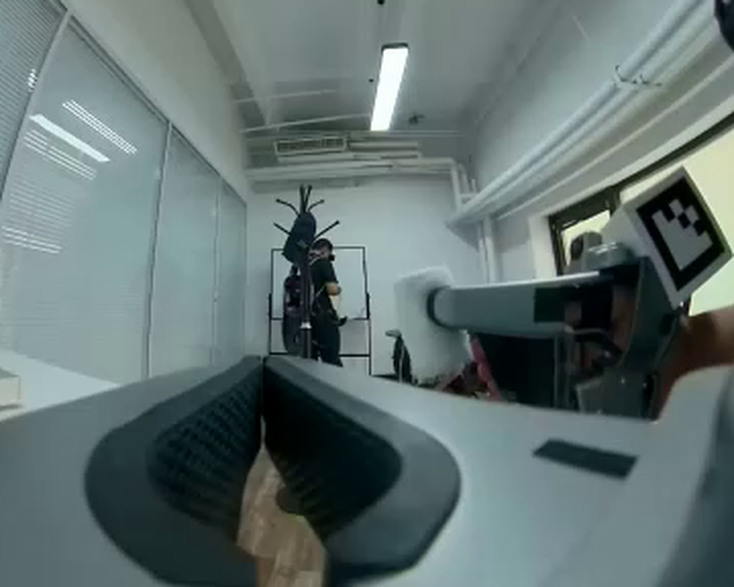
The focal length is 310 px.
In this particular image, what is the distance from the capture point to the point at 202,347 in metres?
2.37

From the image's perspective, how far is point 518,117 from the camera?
275.6cm

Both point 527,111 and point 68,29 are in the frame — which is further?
point 527,111

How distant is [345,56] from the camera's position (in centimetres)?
240.5

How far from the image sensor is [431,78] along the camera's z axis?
277.5 centimetres

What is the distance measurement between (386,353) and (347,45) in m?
3.22

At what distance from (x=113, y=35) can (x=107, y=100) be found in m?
0.40

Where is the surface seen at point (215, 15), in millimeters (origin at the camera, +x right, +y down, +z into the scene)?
(-1109, -2302, 1651)

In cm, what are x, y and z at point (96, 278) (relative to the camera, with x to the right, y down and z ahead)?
(-122.2, 0.5, 108.1)

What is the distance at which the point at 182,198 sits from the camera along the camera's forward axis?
1872 millimetres

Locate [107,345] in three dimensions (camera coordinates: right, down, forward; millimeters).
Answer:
(-1222, 344, 1195)

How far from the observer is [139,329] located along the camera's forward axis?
1472 mm

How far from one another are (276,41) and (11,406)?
301.8 cm

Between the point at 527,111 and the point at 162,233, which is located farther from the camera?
the point at 527,111

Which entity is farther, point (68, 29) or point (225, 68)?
point (225, 68)

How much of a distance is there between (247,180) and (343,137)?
1.32 metres

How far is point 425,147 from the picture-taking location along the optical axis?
12.385ft

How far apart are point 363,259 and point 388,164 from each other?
1162 millimetres

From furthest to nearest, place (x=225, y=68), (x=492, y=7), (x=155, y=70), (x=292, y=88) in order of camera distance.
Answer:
1. (x=292, y=88)
2. (x=225, y=68)
3. (x=492, y=7)
4. (x=155, y=70)

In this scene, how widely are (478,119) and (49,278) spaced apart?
13.754 feet

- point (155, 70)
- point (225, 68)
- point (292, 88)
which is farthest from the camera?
point (292, 88)

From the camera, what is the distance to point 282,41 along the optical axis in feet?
6.79

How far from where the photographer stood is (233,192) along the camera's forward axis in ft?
9.79
